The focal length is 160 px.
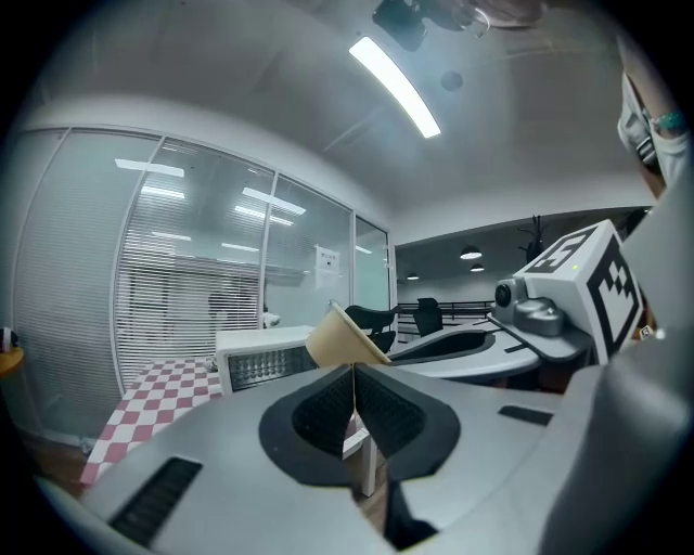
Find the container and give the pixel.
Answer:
(345, 338)

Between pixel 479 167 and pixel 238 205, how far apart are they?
3160 mm

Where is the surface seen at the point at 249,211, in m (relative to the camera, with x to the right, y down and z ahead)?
(-0.807, -0.547, 1.170)

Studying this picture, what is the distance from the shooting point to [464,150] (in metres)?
1.683

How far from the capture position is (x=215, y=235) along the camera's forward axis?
0.980m

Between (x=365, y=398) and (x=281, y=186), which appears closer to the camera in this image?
(x=365, y=398)

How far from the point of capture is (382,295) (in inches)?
95.49

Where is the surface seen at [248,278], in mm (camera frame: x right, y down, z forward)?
(-764, -4, 1143)

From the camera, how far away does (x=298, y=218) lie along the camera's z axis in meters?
1.495

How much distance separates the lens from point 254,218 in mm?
1196

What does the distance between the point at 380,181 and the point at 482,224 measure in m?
1.744

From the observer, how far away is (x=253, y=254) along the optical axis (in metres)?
1.181

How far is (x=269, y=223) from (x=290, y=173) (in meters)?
0.603

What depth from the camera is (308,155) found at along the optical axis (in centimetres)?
162.0

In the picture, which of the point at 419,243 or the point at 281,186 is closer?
the point at 281,186

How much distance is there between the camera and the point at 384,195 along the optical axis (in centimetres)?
267.4

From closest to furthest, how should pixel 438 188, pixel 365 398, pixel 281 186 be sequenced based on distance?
1. pixel 365 398
2. pixel 281 186
3. pixel 438 188

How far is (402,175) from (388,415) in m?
3.056
